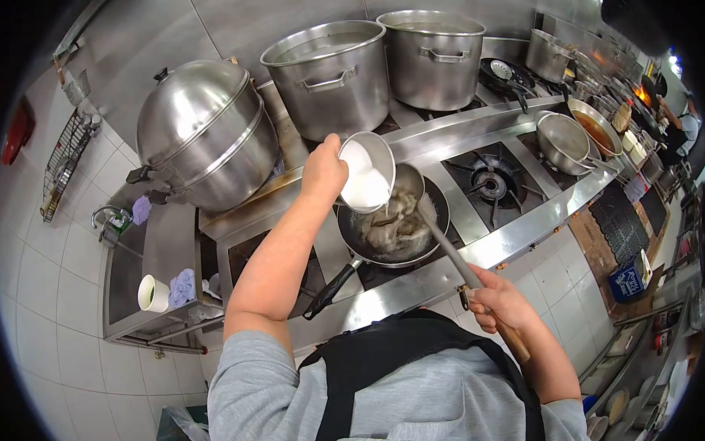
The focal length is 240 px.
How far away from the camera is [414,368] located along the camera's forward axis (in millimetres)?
205

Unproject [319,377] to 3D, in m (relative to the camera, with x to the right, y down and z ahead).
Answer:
(-0.036, 0.168, 0.212)

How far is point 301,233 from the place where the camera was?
33.0cm

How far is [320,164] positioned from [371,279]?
370 millimetres

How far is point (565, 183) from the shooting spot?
620mm

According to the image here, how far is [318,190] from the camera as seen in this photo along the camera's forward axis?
34.6 cm

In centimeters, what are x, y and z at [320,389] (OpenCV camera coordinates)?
(-3.3, 17.0, 19.4)

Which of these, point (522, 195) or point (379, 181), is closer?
point (379, 181)

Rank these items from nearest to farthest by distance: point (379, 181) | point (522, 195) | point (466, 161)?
point (379, 181)
point (522, 195)
point (466, 161)

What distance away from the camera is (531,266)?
3.939 ft

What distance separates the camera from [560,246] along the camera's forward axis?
3.927 ft

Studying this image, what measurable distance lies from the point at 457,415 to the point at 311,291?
52.3 centimetres

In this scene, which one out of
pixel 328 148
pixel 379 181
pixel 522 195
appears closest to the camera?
pixel 328 148

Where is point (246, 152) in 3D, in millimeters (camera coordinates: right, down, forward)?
(-296, -193, 602)

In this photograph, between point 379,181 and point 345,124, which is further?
point 345,124

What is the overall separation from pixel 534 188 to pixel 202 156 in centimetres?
102.7

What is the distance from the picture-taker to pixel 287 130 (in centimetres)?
82.8

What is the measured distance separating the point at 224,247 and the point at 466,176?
2.848 feet

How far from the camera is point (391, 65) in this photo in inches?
26.65

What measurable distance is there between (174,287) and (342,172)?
65.4 cm

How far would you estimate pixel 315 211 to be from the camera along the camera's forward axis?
34.2cm

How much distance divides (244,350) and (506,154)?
0.960 meters
